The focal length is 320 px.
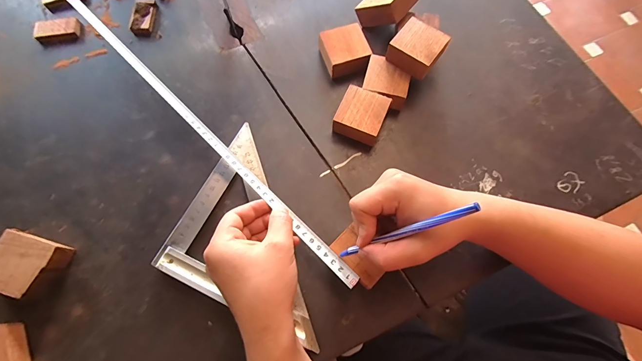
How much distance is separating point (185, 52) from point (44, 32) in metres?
0.194

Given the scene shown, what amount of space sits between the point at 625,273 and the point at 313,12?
473mm

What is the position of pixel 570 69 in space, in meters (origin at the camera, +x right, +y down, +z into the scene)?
(0.341, -0.151, 0.434)

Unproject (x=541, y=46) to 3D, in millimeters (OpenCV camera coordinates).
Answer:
(308, -188, 444)

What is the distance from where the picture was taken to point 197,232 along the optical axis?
349mm

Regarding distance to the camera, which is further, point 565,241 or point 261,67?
point 261,67

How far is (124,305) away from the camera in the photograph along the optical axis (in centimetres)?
32.6

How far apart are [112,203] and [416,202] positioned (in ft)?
1.067

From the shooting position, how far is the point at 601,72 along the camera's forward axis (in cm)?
148.8

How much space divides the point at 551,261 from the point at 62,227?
1.670ft

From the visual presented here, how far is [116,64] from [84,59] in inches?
1.90

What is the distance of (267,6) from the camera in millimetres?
468

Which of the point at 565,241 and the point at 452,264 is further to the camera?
the point at 452,264

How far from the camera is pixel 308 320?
31.8 cm

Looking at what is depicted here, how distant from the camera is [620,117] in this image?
1.339 ft

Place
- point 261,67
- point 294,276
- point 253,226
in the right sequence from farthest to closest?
point 261,67 > point 253,226 > point 294,276

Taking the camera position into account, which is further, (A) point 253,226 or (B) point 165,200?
(B) point 165,200

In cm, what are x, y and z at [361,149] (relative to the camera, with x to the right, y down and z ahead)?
(5.0, -3.8, 39.0)

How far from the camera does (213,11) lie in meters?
0.463

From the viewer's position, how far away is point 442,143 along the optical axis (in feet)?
1.279

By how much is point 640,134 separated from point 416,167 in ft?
0.960

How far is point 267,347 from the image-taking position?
0.825 feet

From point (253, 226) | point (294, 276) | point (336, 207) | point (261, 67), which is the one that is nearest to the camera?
point (294, 276)
